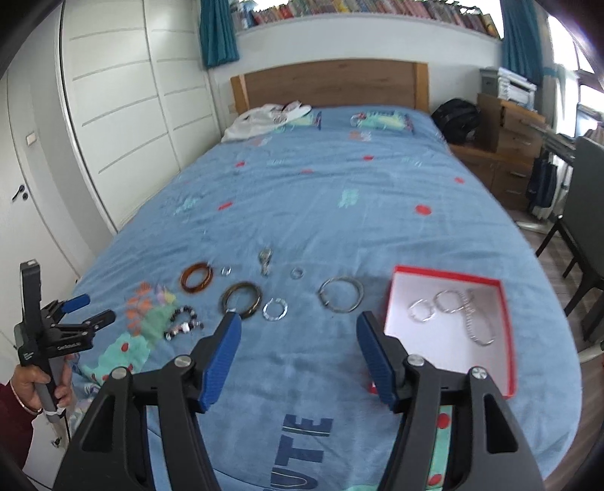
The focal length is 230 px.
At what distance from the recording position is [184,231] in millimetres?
590

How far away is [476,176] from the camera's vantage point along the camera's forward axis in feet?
4.033

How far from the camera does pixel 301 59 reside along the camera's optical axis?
1319mm

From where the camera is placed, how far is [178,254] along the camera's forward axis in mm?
518

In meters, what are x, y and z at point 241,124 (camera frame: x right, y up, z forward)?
(-0.398, 0.905, 1.405)

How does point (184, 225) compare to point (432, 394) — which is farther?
point (184, 225)

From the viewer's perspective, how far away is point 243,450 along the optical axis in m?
0.211

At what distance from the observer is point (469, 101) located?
114.1 cm

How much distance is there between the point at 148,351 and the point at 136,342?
5.0 centimetres

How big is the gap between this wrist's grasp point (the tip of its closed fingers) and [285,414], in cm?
20.5

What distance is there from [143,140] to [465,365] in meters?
1.715

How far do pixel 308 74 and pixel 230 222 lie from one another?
1.525 metres

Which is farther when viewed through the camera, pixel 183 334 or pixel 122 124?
pixel 122 124

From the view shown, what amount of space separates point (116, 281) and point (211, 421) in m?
0.481

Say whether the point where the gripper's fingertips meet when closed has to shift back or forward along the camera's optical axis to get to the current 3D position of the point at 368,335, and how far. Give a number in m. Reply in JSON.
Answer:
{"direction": "back", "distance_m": 0.031}

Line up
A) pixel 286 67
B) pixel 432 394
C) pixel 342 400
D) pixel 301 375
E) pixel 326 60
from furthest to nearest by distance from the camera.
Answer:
pixel 286 67
pixel 326 60
pixel 301 375
pixel 342 400
pixel 432 394

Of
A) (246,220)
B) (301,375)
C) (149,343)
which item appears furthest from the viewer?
(246,220)

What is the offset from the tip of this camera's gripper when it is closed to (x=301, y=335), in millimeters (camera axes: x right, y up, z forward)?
(3, -83, 197)

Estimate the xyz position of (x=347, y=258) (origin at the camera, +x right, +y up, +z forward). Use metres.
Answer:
(0.092, -0.007, 0.429)

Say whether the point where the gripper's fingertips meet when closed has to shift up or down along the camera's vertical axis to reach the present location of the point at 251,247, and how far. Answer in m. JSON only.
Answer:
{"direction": "up", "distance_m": 0.052}

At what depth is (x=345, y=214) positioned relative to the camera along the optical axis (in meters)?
0.541

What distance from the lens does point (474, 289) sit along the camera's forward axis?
0.314 meters

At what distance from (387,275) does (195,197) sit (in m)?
0.690

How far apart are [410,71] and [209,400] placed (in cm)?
194.9

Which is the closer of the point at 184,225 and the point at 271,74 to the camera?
the point at 184,225

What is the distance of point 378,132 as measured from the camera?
3.599 feet

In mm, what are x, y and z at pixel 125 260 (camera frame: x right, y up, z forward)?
(-510, -19, 545)
